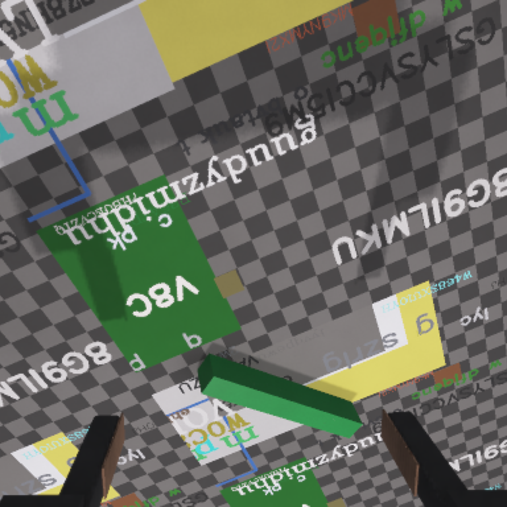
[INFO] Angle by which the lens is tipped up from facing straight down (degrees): 34
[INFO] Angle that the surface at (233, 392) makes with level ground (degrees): 0
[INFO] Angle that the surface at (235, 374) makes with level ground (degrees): 90
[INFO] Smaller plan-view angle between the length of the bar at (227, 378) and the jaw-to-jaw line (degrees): 31
